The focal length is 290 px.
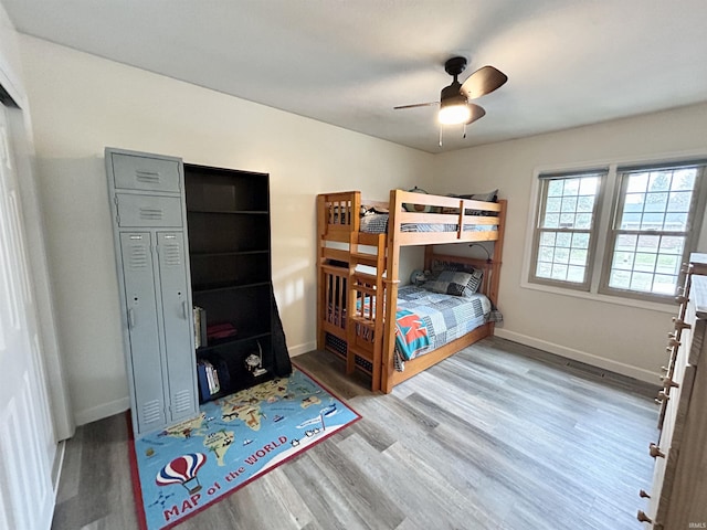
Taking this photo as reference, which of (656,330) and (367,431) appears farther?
(656,330)

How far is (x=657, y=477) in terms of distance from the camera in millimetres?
1081

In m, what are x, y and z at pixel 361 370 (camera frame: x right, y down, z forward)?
(0.08, 1.02, 2.83)

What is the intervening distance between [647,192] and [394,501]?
11.2 ft

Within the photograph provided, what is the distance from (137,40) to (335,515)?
2823mm

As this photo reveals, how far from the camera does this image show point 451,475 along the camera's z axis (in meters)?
1.71

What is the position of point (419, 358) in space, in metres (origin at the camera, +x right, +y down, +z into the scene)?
(0.62, 0.88, 2.79)

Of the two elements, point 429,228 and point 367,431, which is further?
point 429,228

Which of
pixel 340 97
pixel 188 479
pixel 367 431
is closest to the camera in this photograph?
pixel 188 479

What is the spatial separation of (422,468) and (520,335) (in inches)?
97.4

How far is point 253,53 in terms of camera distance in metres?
1.83

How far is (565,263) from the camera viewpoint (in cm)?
328

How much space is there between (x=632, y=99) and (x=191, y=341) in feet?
12.6

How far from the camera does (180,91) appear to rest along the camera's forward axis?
7.25ft

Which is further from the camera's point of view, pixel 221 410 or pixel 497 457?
pixel 221 410

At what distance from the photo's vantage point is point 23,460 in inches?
45.8

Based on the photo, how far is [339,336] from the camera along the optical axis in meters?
3.00

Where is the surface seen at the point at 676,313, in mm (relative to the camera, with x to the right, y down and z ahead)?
(2875, 428, 2619)

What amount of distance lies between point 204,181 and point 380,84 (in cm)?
158

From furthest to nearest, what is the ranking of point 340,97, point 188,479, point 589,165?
point 589,165, point 340,97, point 188,479

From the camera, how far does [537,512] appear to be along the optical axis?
4.95 ft

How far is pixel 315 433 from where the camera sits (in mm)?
2006

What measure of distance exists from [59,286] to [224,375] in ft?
4.10
